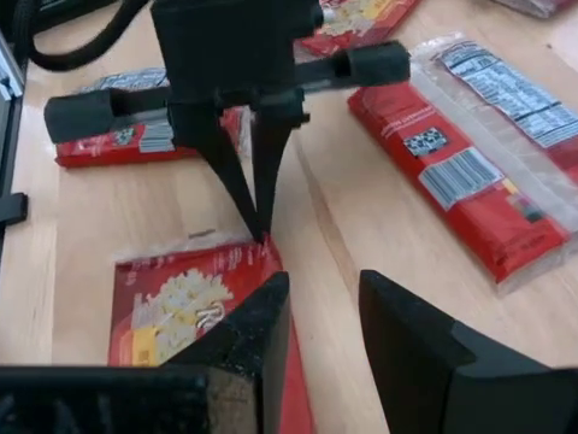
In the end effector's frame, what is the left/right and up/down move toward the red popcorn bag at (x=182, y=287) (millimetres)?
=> left 71 mm, then down 64 mm
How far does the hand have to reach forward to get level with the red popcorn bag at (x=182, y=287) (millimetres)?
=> roughly 107 mm
